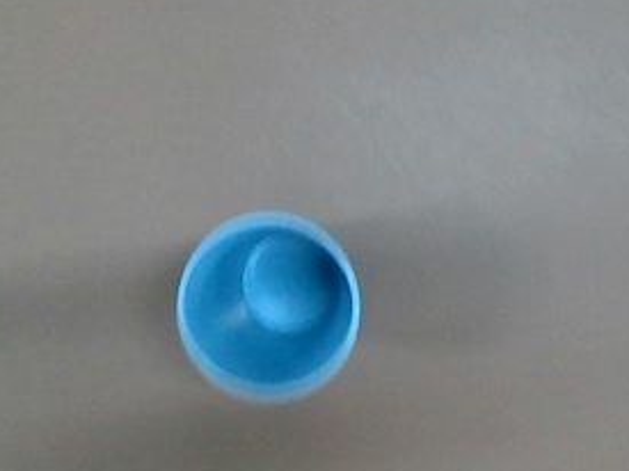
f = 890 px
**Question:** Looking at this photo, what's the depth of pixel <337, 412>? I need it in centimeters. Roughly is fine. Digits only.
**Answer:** 51

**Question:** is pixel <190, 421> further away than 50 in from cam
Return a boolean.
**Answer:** false

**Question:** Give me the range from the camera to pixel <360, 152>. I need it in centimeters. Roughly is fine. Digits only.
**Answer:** 50

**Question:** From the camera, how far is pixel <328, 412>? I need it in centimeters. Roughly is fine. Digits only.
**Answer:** 51

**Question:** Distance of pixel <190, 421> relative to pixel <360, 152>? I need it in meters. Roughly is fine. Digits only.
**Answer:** 0.18

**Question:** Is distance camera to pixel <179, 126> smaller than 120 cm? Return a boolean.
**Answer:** true

